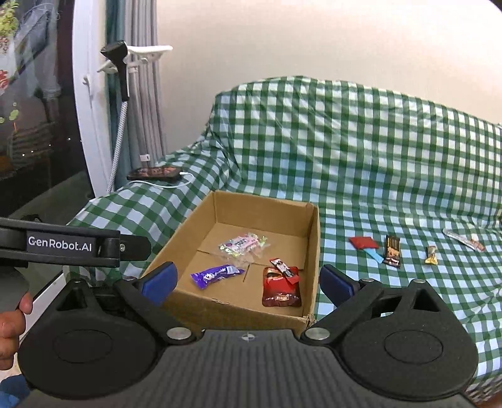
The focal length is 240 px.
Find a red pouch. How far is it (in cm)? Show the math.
Location: (281, 289)
Opposite edges: (263, 286), (299, 287)
Apparent size = sqrt((299 - 263)^2 + (287 - 286)^2) = 36 px
Physical size ≈ 7.2 cm
Depth = focal length * physical size / apparent size = 240 * 7.2 / 36 = 48.0 cm
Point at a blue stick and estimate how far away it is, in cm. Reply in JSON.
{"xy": [374, 255], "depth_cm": 56.6}
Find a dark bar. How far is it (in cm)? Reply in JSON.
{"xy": [393, 251], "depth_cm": 55.5}
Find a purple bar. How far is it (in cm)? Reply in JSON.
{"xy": [216, 275], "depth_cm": 45.8}
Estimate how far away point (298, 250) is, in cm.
56.7
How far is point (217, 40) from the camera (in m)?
0.849
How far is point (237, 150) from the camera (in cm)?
86.4
